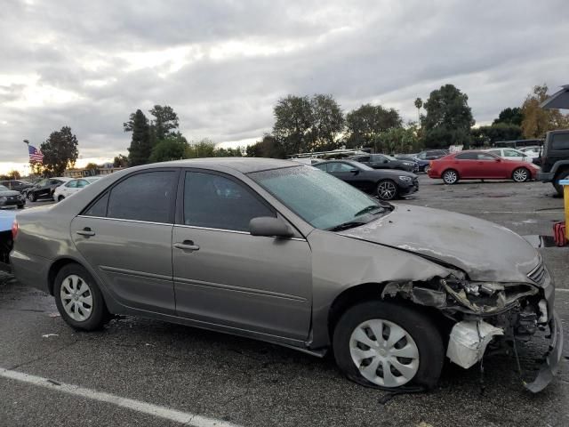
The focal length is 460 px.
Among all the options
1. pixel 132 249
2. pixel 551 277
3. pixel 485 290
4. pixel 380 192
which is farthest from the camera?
pixel 380 192

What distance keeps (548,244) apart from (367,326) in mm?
5431

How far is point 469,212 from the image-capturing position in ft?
36.3

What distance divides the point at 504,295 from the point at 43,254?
3962 millimetres

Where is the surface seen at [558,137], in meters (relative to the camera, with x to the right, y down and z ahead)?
(7.81, -2.16, 13.09)

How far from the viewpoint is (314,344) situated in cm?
312

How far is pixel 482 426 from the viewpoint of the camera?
2.56 meters

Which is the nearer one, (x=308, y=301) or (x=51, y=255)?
(x=308, y=301)

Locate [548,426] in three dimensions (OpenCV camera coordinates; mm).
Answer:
(1445, 1167, 2520)

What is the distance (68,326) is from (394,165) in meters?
22.4

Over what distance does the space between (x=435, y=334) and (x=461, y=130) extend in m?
74.2

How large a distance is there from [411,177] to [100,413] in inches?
547

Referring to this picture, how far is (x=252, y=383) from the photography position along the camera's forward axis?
320 centimetres

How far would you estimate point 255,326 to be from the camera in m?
3.30

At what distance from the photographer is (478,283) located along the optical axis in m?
2.75

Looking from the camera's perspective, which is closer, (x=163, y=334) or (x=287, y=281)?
(x=287, y=281)

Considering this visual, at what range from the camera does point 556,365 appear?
2.78m

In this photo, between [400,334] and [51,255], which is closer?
[400,334]

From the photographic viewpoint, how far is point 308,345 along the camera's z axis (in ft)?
10.3

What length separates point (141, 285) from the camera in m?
3.79

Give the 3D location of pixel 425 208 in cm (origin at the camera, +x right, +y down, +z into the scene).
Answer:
(126, -4, 412)

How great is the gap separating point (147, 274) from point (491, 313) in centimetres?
254

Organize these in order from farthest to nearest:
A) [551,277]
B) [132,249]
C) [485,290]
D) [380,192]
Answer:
[380,192] → [132,249] → [551,277] → [485,290]
